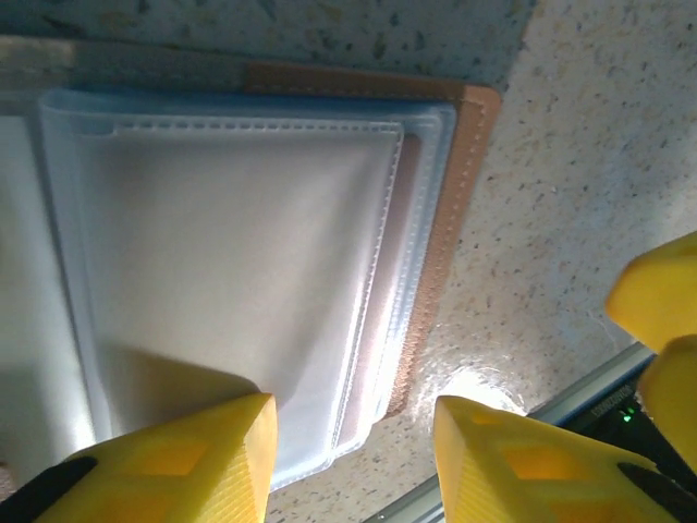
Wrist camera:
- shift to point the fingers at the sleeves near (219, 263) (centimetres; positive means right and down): -2.4, -3.9
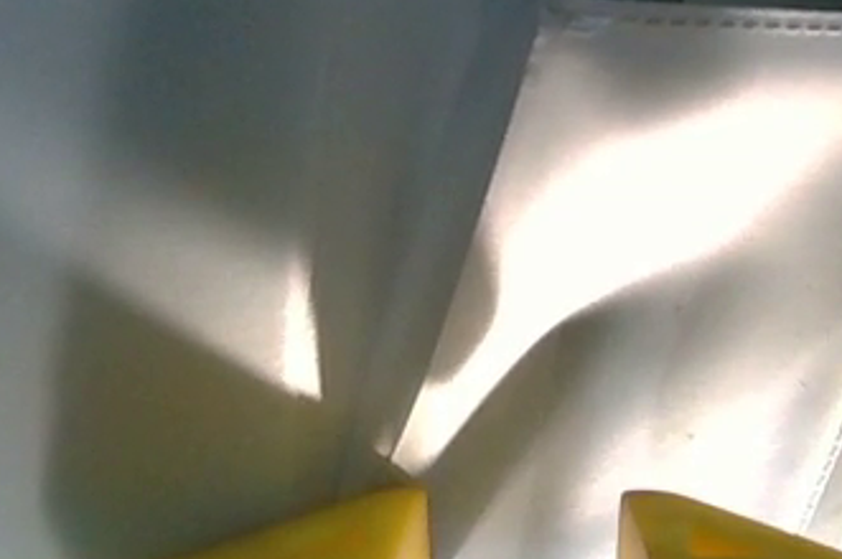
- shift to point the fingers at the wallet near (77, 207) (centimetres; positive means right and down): -3.0, -4.1
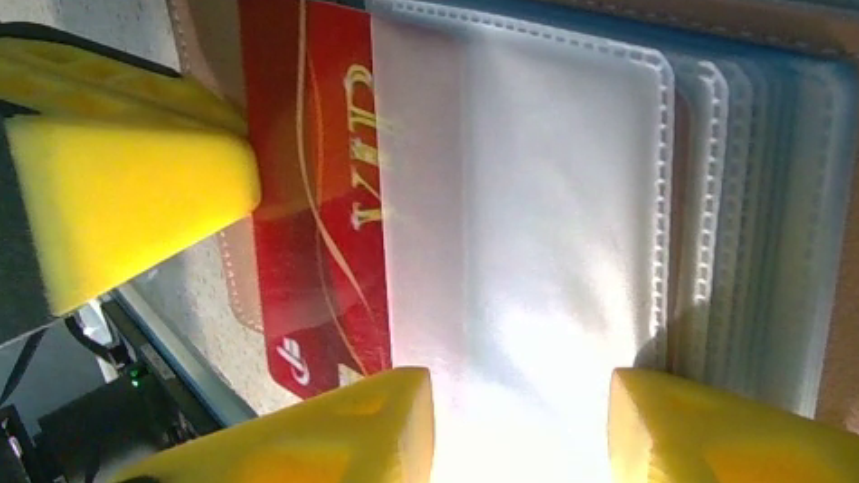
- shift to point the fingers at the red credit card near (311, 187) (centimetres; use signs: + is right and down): -3.8, -0.7
